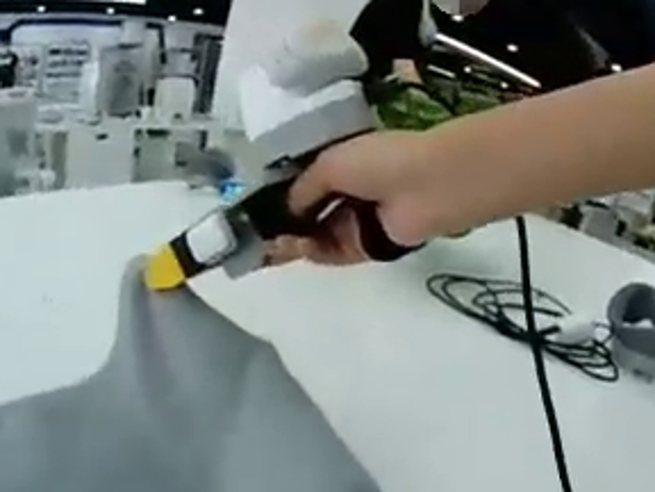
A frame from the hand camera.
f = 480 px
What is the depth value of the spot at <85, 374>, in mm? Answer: Roughly 376 mm from the viewpoint.
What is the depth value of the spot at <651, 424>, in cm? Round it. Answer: I'd estimate 43 cm.
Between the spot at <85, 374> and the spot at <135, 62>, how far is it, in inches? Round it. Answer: ~139 in
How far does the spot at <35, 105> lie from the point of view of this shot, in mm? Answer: Depth: 2198 mm.
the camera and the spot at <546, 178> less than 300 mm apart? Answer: Yes
